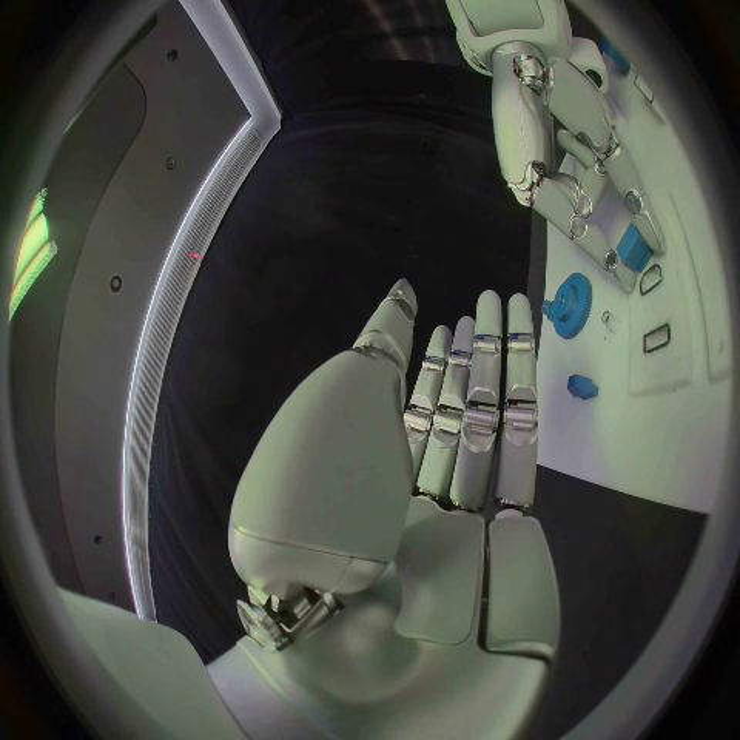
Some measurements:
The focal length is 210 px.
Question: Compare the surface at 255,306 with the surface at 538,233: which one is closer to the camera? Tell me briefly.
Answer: The surface at 538,233, it seems.

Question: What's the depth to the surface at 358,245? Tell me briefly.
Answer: Maybe 76.2 centimetres.

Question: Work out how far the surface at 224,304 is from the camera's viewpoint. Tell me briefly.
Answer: Depth: 88.6 centimetres.

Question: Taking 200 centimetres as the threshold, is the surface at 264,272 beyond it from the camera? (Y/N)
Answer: N

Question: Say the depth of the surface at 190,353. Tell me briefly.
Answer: Estimated at 90.7 centimetres.

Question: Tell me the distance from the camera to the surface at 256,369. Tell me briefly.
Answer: It's about 79.2 centimetres away.

